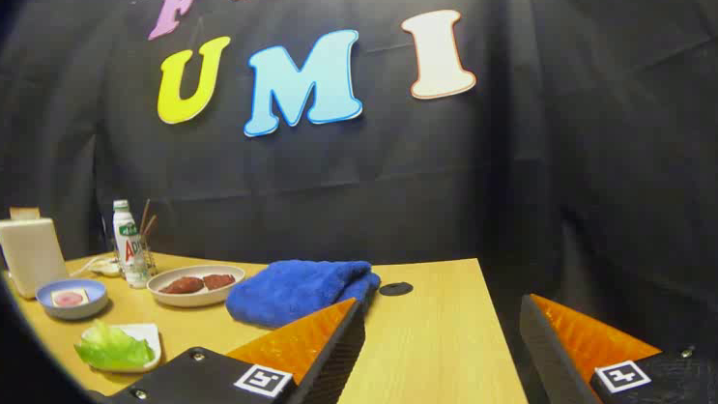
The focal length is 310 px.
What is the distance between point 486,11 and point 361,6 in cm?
28.6

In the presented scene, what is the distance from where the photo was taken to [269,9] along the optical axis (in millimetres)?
662

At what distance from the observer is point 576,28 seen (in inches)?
15.37

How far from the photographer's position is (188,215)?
0.742 meters

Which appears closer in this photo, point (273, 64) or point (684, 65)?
point (684, 65)

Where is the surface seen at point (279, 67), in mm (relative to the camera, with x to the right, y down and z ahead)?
(-206, -346, 652)

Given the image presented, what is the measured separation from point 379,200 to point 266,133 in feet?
1.009

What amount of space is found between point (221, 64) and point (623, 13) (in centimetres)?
92.9

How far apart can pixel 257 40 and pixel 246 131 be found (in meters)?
0.277

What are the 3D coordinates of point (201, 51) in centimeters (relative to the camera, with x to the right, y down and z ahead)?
(-50.0, -45.7, 71.5)

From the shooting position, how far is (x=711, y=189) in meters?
0.217

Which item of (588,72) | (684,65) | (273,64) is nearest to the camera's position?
(684,65)

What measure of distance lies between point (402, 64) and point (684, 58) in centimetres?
57.7

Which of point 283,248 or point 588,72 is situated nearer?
point 588,72

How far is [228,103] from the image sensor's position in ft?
2.270

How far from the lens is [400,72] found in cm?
58.0

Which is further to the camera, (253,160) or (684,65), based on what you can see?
(253,160)

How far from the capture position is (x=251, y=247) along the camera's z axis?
0.699 m

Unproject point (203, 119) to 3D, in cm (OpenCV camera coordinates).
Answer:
(-42.4, -22.2, 71.3)

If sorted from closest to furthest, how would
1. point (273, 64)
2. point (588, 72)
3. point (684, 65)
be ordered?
point (684, 65) < point (588, 72) < point (273, 64)

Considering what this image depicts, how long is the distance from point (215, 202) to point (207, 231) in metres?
0.093

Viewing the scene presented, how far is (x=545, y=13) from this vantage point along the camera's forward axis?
1.339 ft

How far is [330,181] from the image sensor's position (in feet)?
2.079
